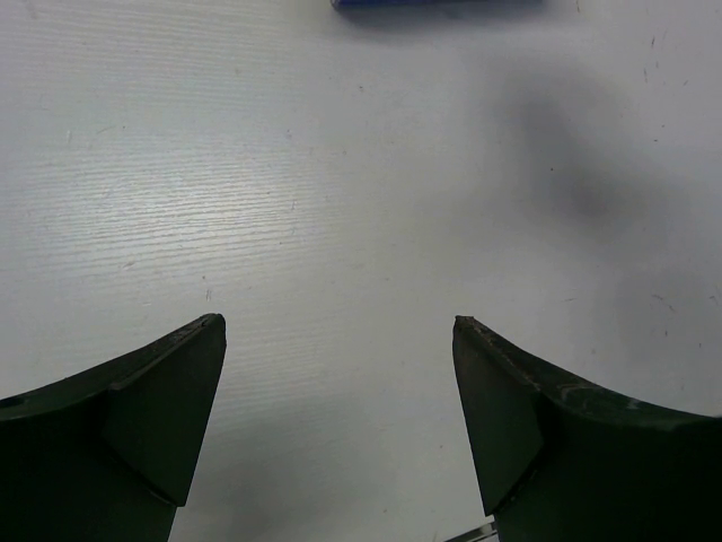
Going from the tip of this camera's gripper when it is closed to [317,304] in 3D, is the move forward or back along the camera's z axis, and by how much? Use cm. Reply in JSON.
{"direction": "forward", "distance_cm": 15.4}

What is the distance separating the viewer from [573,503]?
69 mm

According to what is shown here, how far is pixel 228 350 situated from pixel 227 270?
5.1 cm

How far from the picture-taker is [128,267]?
0.263m

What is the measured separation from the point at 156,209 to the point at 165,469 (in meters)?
0.204

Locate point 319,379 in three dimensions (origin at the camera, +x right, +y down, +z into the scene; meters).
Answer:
(-0.022, 0.071, 0.300)

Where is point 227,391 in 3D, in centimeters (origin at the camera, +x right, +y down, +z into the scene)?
(-7.9, 7.3, 27.7)

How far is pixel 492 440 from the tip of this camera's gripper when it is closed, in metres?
0.063

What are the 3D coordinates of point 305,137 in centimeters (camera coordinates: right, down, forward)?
(-3.3, -9.7, 31.1)

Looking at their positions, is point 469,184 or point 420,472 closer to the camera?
point 420,472

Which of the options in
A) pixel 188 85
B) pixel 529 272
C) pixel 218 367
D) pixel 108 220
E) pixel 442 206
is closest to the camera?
pixel 218 367

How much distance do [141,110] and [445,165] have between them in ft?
0.722

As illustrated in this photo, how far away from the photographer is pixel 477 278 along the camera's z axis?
353 mm

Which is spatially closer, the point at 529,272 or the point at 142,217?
the point at 142,217

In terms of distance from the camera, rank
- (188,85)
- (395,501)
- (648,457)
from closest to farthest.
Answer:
(648,457) < (188,85) < (395,501)

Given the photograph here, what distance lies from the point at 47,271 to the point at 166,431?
7.73 inches

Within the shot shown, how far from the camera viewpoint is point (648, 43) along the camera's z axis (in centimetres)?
45.9

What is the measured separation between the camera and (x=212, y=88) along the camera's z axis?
291 millimetres

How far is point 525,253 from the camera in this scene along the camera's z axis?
37.3 centimetres

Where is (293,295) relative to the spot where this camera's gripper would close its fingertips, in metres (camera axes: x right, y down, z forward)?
(-0.034, -0.003, 0.149)

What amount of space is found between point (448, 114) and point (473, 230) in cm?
9.6

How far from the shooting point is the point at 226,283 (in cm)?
28.3

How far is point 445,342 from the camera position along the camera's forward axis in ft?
1.107

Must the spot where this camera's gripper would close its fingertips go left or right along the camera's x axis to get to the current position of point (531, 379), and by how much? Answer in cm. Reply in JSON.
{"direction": "right", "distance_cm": 4.2}

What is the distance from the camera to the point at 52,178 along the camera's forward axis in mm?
253

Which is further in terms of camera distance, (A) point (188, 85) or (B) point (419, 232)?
(B) point (419, 232)

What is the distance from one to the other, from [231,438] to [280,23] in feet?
0.934
